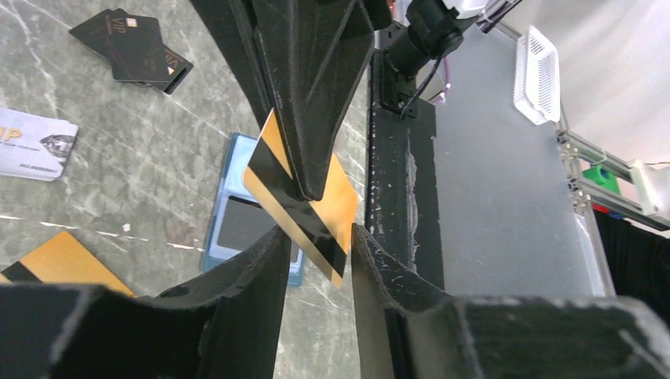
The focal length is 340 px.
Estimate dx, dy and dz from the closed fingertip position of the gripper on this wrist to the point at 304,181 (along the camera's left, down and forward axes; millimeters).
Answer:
(5, -21, -22)

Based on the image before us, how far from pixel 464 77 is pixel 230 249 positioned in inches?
22.33

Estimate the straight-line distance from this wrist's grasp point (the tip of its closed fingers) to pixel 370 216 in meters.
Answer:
0.30

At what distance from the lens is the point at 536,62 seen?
78.1 centimetres

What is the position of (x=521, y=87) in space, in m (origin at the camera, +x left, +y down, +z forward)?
(-0.406, -0.226, 0.732)

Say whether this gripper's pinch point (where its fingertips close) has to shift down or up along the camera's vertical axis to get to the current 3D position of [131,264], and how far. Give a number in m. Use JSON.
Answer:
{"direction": "down", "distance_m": 0.047}

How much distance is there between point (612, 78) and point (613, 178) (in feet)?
2.17

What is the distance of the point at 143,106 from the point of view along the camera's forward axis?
0.35 meters

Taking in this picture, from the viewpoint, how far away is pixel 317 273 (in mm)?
385

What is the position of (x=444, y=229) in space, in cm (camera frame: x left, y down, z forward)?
(-16.1, 5.5, 49.9)

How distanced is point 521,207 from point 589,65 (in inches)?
36.07

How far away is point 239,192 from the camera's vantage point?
1.187ft

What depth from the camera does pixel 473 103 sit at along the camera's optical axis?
2.148 ft

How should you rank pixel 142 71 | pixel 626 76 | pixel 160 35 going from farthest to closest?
1. pixel 626 76
2. pixel 160 35
3. pixel 142 71

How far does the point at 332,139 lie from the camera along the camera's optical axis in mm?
142

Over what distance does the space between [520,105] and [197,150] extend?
2.196ft

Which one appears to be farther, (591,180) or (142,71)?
(591,180)

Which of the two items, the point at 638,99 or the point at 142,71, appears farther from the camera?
the point at 638,99

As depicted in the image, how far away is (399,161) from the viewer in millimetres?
504

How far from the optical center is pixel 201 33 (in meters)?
0.42

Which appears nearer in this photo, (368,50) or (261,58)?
(261,58)

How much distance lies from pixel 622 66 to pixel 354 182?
1305 millimetres

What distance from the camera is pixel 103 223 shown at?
30.3 cm

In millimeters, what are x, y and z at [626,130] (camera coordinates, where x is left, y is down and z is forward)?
(-1358, -283, 1564)

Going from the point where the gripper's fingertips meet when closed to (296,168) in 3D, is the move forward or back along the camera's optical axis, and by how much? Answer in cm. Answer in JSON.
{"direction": "back", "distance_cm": 2.4}

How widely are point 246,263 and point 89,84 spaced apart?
349 mm

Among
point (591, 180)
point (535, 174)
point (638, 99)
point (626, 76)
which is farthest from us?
point (638, 99)
